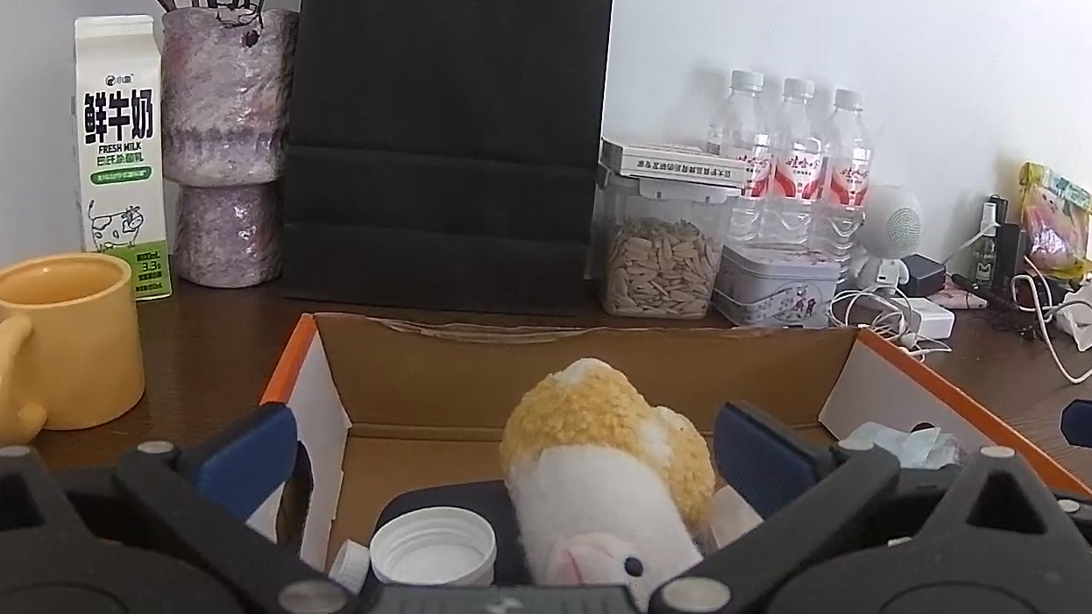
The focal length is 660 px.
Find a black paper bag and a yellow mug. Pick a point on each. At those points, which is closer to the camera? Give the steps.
Black paper bag: at (448, 108), depth ~ 51.4 cm
Yellow mug: at (59, 340), depth ~ 28.2 cm
Compare the depths: 28.2 < 51.4
Closer to the camera: yellow mug
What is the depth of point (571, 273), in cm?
54.6
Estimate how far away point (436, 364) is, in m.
0.337
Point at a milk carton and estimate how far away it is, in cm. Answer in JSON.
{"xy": [121, 155], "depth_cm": 44.7}
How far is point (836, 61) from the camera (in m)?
0.632
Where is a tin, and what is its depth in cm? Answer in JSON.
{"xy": [777, 283], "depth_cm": 54.4}
